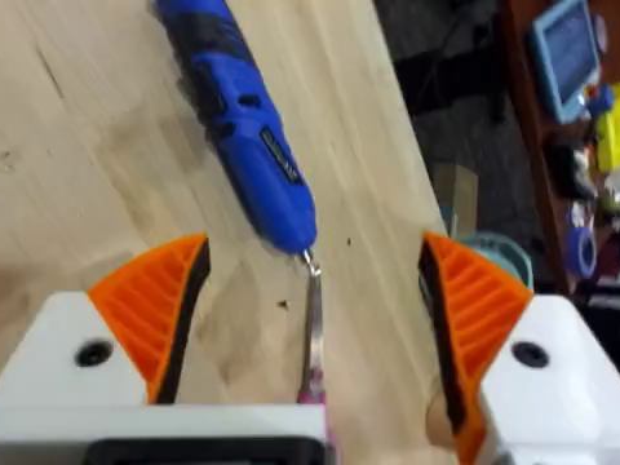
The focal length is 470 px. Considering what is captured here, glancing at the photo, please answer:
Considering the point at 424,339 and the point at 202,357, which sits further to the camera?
the point at 424,339

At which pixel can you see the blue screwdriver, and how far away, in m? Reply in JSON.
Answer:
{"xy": [249, 129], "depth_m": 0.185}

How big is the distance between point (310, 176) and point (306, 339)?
9.9 cm

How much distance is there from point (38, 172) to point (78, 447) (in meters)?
0.099

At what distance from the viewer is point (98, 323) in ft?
0.407

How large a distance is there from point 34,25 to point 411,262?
24.7 centimetres

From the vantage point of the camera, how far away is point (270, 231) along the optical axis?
0.213m

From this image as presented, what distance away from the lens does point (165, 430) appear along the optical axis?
0.303 feet

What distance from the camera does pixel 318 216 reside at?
9.68 inches

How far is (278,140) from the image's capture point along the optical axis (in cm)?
19.7

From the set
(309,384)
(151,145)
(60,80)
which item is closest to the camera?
(60,80)

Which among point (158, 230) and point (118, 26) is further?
point (158, 230)

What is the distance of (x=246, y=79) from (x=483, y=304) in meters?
0.117

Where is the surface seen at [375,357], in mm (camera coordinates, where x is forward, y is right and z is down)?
(329, 45, 86)

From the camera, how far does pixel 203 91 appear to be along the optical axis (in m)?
0.176

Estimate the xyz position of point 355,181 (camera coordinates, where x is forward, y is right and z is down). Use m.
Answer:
(0.255, 0.025, -0.028)

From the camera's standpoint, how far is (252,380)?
0.846 ft

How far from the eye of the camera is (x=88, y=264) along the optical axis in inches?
6.97
